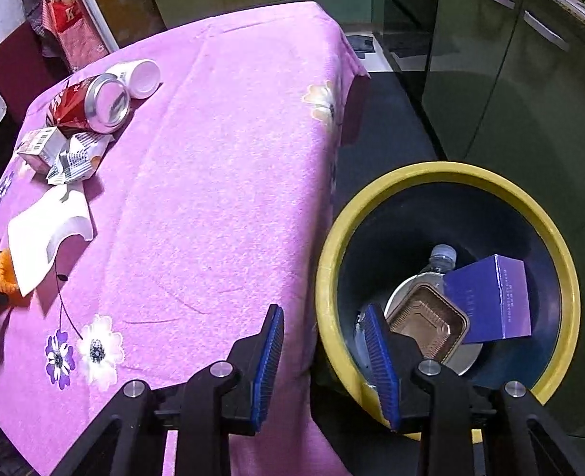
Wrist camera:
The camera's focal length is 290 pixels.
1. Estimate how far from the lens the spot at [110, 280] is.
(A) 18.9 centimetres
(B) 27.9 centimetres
A
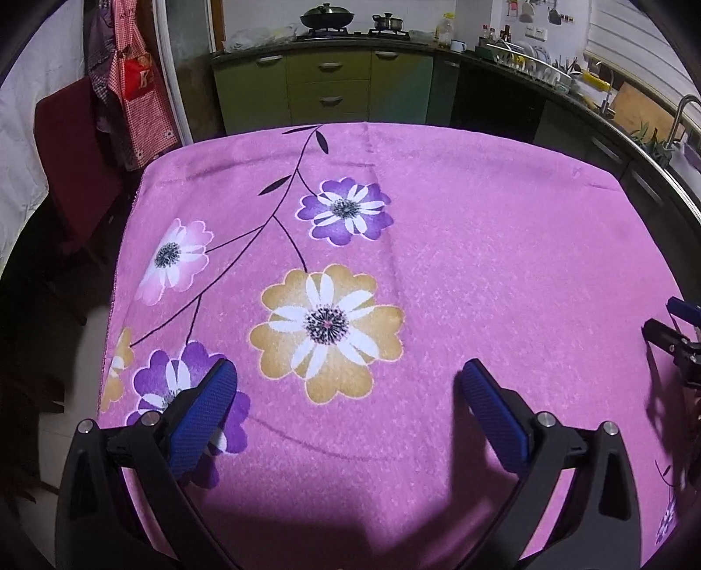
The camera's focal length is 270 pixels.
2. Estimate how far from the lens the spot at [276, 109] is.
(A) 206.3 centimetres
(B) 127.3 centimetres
B
